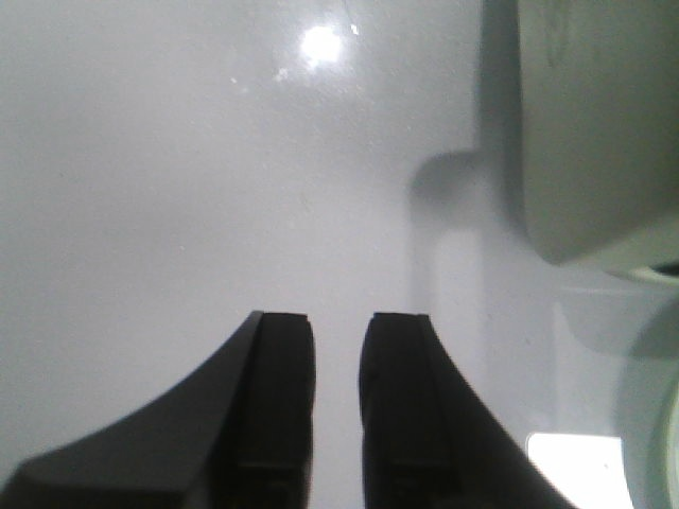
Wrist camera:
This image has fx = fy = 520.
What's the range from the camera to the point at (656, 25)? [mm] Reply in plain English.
Somewhere near 155 mm.
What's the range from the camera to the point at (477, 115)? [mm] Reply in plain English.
Somewhere near 324 mm.
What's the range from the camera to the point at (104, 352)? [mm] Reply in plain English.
Somewhere near 306 mm.
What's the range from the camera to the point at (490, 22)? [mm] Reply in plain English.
Somewhere near 332 mm.
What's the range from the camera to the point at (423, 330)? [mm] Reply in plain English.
Somewhere near 111 mm.
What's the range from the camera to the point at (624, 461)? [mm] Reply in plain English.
Somewhere near 288 mm.
